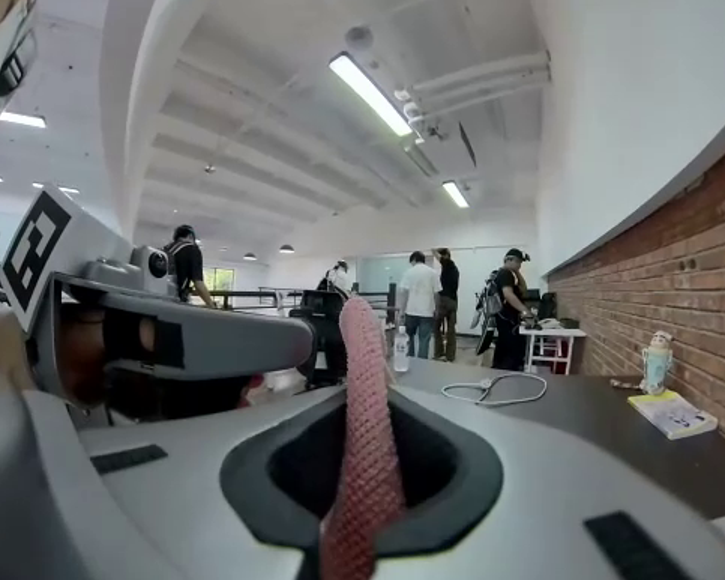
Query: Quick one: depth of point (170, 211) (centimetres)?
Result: 469
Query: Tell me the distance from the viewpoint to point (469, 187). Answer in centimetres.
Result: 396
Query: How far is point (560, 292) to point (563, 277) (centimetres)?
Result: 34
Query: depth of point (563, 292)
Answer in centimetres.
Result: 250
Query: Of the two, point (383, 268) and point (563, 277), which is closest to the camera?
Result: point (563, 277)
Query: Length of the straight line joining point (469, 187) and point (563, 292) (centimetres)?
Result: 264
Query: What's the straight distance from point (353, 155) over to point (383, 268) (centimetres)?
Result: 325
